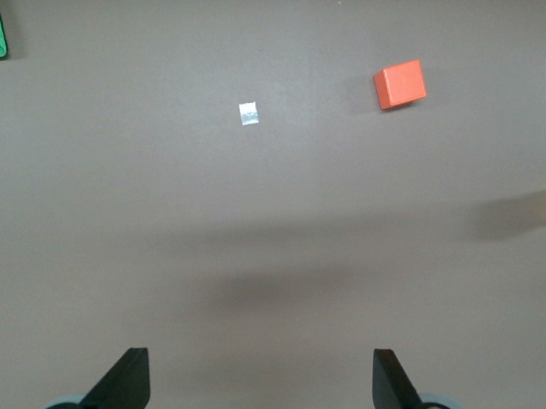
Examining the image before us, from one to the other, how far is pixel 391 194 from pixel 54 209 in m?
0.499

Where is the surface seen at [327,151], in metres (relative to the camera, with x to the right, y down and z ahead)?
(0.080, -0.077, 0.556)

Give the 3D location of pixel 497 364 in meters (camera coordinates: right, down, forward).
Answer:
(0.367, 0.262, 0.598)

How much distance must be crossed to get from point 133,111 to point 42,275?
0.285m

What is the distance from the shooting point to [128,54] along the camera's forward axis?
539mm

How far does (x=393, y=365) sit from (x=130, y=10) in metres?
0.568

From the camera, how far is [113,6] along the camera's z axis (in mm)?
531

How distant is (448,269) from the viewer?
22.75 inches

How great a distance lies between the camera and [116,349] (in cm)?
59.6

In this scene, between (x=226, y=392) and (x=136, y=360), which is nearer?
(x=136, y=360)

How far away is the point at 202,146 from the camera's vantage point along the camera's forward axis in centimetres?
55.5

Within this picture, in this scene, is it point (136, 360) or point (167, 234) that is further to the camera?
point (167, 234)

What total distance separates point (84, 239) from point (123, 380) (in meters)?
0.503

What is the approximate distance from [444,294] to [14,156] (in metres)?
0.676

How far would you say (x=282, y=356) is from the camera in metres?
0.597

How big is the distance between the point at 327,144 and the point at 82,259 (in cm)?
40.4

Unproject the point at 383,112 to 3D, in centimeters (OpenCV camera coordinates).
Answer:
(16.0, -13.3, 54.8)

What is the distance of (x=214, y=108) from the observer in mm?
548

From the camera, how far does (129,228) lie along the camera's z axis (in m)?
0.571

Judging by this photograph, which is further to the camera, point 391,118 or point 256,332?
point 256,332

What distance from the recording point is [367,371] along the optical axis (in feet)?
1.968
